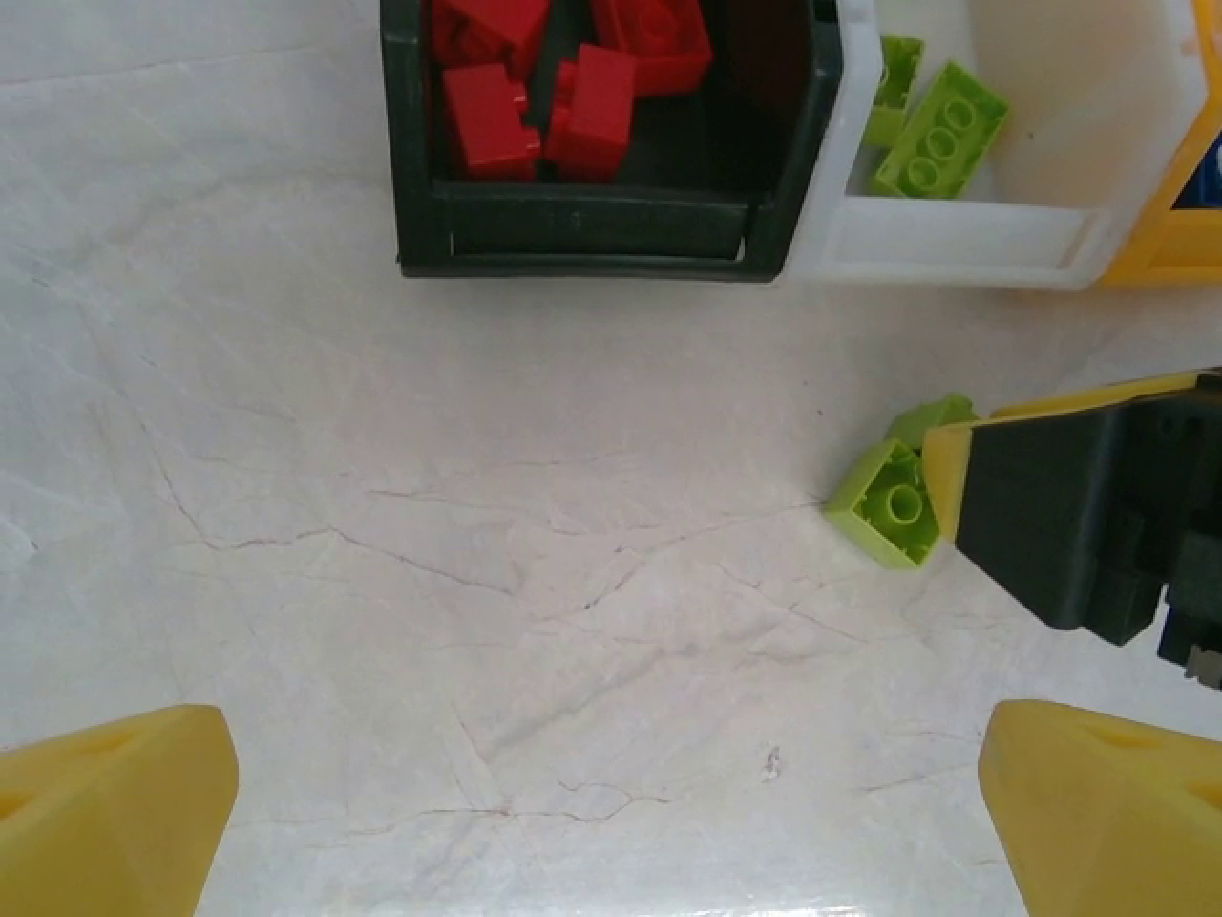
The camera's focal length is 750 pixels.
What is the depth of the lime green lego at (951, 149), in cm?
28.9
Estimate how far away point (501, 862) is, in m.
0.229
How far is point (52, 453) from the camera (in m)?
0.220
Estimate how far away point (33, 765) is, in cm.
7.3
